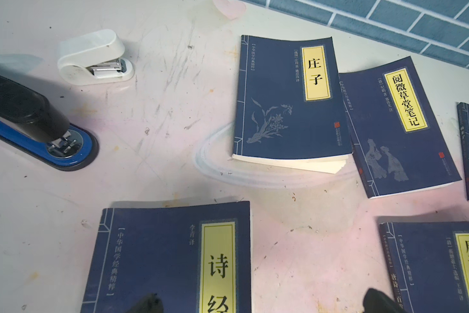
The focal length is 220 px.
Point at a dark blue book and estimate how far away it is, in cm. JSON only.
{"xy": [174, 252], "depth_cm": 17.7}
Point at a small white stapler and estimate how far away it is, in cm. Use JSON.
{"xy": [91, 61], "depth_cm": 21.4}
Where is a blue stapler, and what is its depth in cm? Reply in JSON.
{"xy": [33, 123], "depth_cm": 15.5}
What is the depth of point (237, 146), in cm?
23.5
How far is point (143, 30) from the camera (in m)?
0.28
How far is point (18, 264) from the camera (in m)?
0.17
